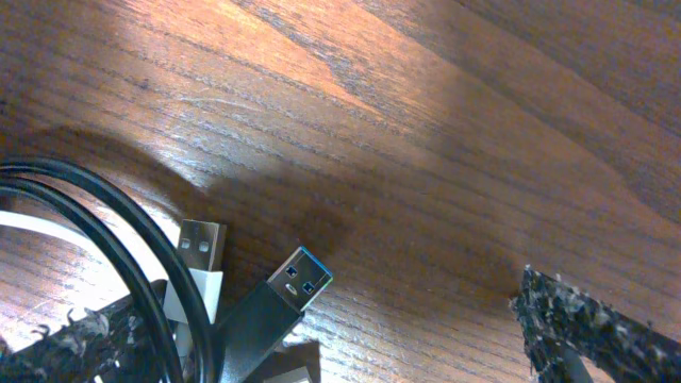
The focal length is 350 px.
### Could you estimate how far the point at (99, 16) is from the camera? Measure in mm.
It's 88 mm away.

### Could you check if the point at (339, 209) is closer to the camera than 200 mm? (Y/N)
Y

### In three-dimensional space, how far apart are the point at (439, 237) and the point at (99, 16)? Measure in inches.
It comes to 4 in.

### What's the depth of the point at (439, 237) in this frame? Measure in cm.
I'd estimate 10 cm.

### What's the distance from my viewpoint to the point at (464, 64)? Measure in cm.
Looks like 9 cm.

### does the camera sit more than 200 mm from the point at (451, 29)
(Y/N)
N

